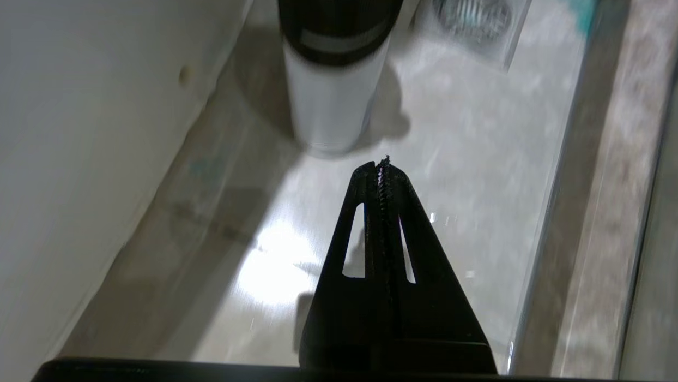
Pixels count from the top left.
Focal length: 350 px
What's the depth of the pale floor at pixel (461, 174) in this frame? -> That's 12.4 inches.
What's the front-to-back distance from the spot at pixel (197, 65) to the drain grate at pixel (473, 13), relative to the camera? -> The drain grate at pixel (473, 13) sits 3.2 inches further back.
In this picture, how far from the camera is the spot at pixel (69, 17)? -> The camera is 6.0 inches from the spot at pixel (69, 17).
